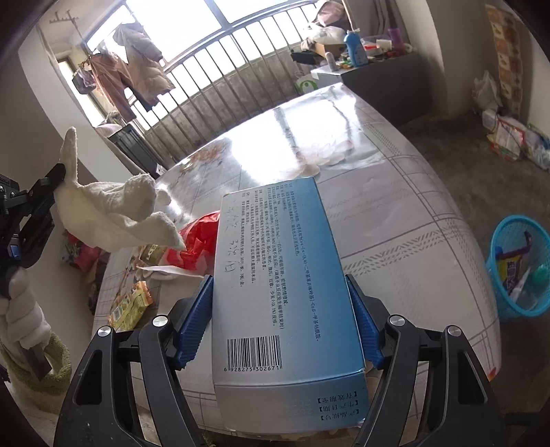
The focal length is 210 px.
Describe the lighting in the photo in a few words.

Bright daylight from windows, with glare on the table

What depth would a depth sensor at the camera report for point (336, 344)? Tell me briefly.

7.7 centimeters from the camera.

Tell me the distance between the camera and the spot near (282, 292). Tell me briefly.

It's 9.6 centimeters away.

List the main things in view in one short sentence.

There is a table with a blue barcoded package, a red item and some wrappers on it, a black gripper, a blue basket on the floor, hanging clothes and a blue bottle.

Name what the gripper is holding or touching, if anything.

A blue rectangular package with a barcode

